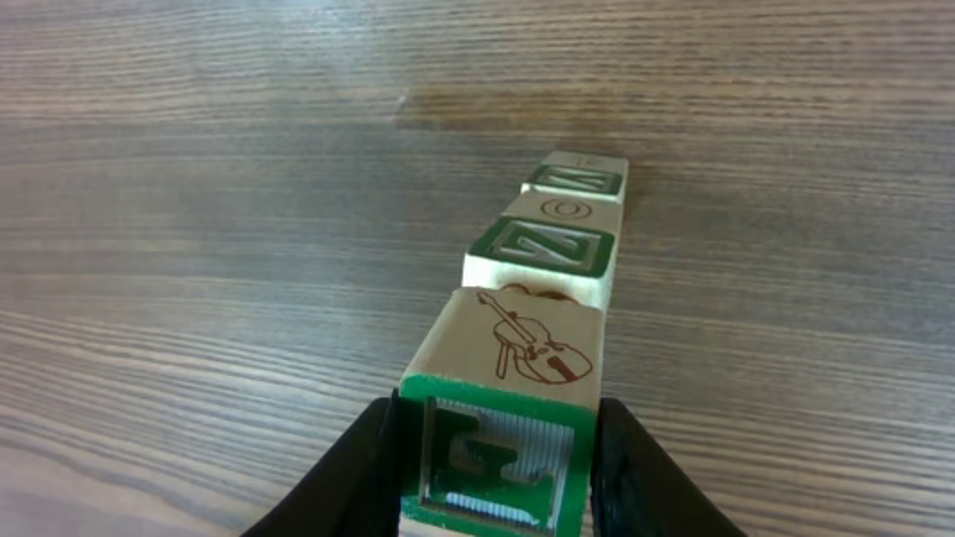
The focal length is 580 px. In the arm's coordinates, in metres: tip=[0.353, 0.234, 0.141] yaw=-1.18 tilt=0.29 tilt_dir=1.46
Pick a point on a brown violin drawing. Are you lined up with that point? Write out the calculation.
Brown violin drawing: pixel (549, 360)
Where the gripper would land: (497, 426)
Error right in the image ≈ 0.008 m
Error up in the image ≈ 0.011 m
Image right, in the arm's axes = (cos(yaw), sin(yaw)) = (cos(-1.18), sin(-1.18)) = (0.381, -0.925)
Image up, in the arm's axes = (-sin(yaw), cos(yaw)) = (0.925, 0.381)
Move = error right × image right + error up × image up = 0.008 × (0.381, -0.925) + 0.011 × (0.925, 0.381) = (0.013, -0.003) m
Goal = tip + move = (0.353, 0.234) + (0.013, -0.003) = (0.366, 0.231) m
Distance to move = √(0.013² + (-0.003)²) = 0.013 m
Lined up (within 0.02 m)? 0.013 < 0.02, so yes
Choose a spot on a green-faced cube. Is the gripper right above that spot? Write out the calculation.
Green-faced cube: pixel (501, 375)
Where the gripper would land: (497, 426)
Error right in the image ≈ 0.001 m
Error up in the image ≈ 0.011 m
Image right, in the arm's axes = (cos(yaw), sin(yaw)) = (cos(-1.18), sin(-1.18)) = (0.381, -0.925)
Image up, in the arm's axes = (-sin(yaw), cos(yaw)) = (0.925, 0.381)
Move = error right × image right + error up × image up = 0.001 × (0.381, -0.925) + 0.011 × (0.925, 0.381) = (0.011, 0.003) m
Goal = tip + move = (0.353, 0.234) + (0.011, 0.003) = (0.364, 0.237) m
Distance to move = √(0.011² + 0.003²) = 0.011 m
Lined up (within 0.02 m)? 0.011 < 0.02, so yes
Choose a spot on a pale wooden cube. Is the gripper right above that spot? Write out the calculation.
Pale wooden cube: pixel (573, 172)
Where the gripper would land: (497, 426)
Error right in the image ≈ -0.005 m (measured parallel to the ground, though from here the point appears right of the landing spot)
Error up in the image ≈ 0.017 m
Image right, in the arm's axes = (cos(yaw), sin(yaw)) = (cos(-1.18), sin(-1.18)) = (0.381, -0.925)
Image up, in the arm's axes = (-sin(yaw), cos(yaw)) = (0.925, 0.381)
Move = error right × image right + error up × image up = -0.005 × (0.381, -0.925) + 0.017 × (0.925, 0.381) = (0.014, 0.011) m
Goal = tip + move = (0.353, 0.234) + (0.014, 0.011) = (0.367, 0.245) m
Distance to move = √(0.014² + 0.011²) = 0.018 m
Lined up (within 0.02 m)? 0.018 < 0.02, so yes
